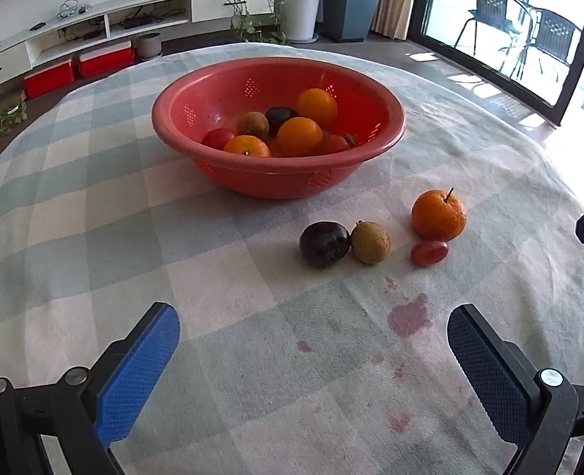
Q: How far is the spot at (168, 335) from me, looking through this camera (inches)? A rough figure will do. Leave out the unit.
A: 4
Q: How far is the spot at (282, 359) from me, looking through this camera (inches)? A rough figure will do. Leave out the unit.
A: 6
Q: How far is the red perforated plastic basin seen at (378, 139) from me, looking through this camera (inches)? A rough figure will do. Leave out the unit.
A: 8
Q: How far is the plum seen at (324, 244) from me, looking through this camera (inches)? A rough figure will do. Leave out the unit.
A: 7
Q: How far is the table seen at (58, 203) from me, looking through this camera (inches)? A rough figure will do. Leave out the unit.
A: 9
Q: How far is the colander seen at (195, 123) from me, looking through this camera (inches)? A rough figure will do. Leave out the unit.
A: 11
